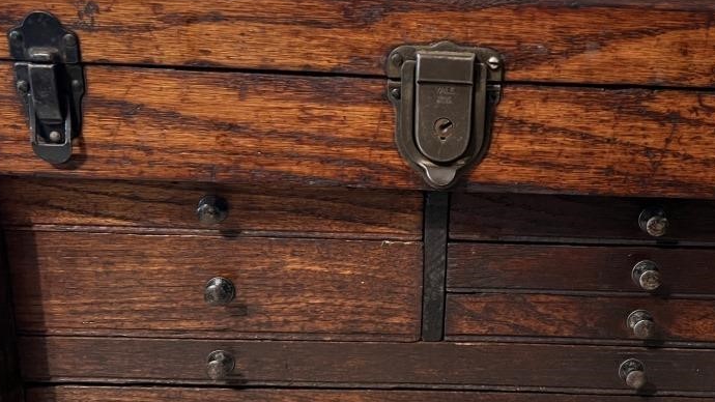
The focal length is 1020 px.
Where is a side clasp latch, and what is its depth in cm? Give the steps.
Location: (49, 84)
Edge pixels: (39, 11), (60, 164)
Size in the image = sqrt((60 - 39)^2 + (164 - 11)^2) = 154 px
Physical size: about 7.5 cm
Depth = focal length * physical size / size in the image = 1020 * 7.5 / 154 = 49.7 cm
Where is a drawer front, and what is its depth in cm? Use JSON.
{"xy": [419, 367], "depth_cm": 58.2}
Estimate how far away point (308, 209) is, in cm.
55.2
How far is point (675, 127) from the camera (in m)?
0.52
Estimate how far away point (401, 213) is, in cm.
55.6
